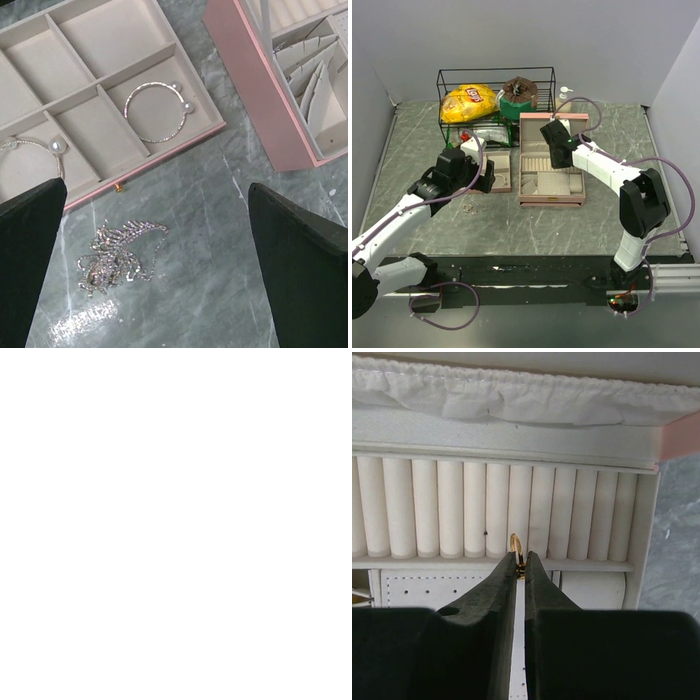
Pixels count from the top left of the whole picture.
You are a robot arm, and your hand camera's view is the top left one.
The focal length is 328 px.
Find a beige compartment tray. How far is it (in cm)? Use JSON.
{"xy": [65, 97], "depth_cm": 28.1}
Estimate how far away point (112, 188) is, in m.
0.304
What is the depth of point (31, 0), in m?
0.317
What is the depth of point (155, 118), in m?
0.310
